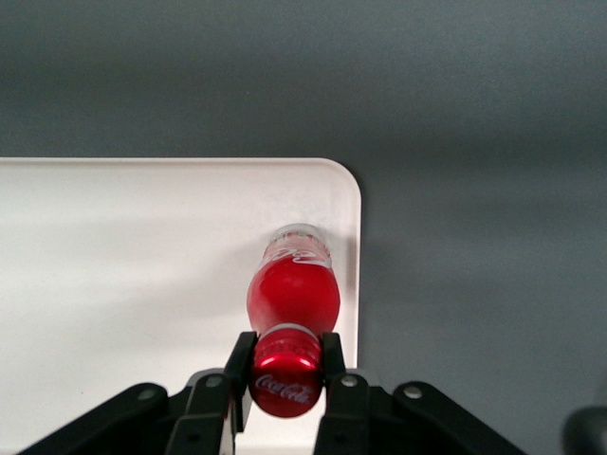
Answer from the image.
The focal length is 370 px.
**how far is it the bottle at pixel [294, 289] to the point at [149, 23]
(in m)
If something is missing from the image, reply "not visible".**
0.242

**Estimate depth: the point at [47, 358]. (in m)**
0.311

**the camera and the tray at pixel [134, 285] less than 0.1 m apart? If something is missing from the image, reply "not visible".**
nope

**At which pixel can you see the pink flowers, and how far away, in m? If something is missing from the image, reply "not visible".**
not visible

